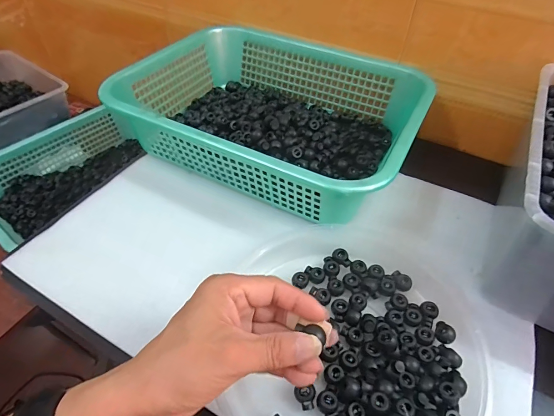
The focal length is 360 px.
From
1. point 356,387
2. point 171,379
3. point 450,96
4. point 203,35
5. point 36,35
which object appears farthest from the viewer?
point 36,35

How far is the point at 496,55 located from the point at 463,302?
12.94 inches

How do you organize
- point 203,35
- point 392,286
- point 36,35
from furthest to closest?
1. point 36,35
2. point 203,35
3. point 392,286

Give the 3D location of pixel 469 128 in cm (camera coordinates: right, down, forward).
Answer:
(29.1, -12.0, 53.8)

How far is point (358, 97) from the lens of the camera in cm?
56.4

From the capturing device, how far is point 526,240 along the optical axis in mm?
298

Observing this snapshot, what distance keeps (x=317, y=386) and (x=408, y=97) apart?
0.401 m

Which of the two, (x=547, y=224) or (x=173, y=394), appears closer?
(x=173, y=394)

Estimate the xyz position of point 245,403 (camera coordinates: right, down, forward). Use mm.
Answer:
(-26, 163, 297)

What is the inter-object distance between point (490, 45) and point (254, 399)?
0.502 metres

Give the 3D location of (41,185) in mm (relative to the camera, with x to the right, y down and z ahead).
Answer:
(-462, -45, 695)

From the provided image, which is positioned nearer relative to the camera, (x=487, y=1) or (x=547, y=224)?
(x=547, y=224)

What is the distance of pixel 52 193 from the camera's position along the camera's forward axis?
0.686m

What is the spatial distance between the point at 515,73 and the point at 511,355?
357 mm

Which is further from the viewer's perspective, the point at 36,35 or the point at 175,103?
the point at 36,35

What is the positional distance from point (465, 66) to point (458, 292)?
315 mm

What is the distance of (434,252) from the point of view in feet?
1.342

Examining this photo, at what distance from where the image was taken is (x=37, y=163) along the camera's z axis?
753 millimetres

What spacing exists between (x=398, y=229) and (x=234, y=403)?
0.875ft

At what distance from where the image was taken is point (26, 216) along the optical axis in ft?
2.143

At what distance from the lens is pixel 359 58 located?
53.3 cm

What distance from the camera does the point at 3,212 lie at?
65.1 centimetres

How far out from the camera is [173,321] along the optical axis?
0.236 metres
